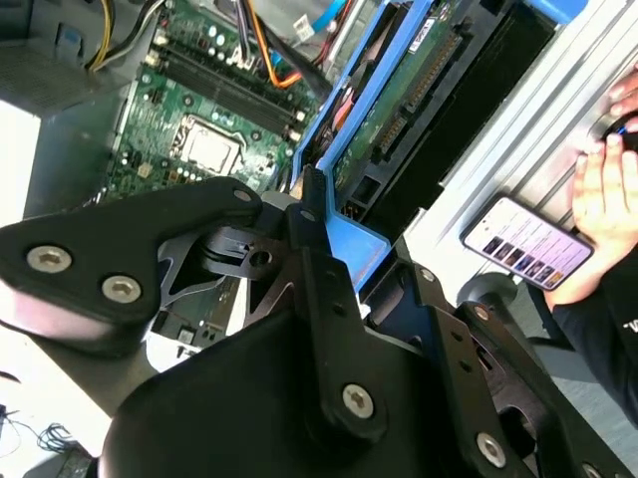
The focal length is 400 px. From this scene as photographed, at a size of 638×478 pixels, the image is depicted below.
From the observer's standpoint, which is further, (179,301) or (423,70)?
(179,301)

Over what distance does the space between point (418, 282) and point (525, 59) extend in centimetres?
7.1

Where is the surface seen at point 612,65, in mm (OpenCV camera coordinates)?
(297, -173, 394)

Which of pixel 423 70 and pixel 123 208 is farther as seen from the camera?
pixel 423 70

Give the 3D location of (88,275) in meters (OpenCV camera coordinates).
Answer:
(-0.038, 0.006, 0.065)

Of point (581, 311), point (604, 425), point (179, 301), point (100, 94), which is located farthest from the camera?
point (604, 425)

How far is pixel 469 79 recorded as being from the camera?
11.7cm

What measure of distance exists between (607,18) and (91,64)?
1.615ft

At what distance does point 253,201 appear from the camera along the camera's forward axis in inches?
4.26

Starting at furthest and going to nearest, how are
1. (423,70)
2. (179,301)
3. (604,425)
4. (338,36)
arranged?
(604,425), (179,301), (338,36), (423,70)

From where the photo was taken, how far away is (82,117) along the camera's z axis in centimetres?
32.5

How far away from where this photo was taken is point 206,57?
0.372 meters

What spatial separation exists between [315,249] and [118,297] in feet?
0.150

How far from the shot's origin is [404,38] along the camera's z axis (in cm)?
13.1

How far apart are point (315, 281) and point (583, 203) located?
0.470 m

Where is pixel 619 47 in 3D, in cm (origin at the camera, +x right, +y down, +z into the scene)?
(29.8, -18.7, 38.6)

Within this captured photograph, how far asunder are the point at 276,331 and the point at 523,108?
0.435 m

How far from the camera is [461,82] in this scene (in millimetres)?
117

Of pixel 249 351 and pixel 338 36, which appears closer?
pixel 249 351

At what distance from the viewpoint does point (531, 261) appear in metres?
0.498

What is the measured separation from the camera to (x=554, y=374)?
76.8cm

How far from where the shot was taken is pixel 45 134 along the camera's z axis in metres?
0.279
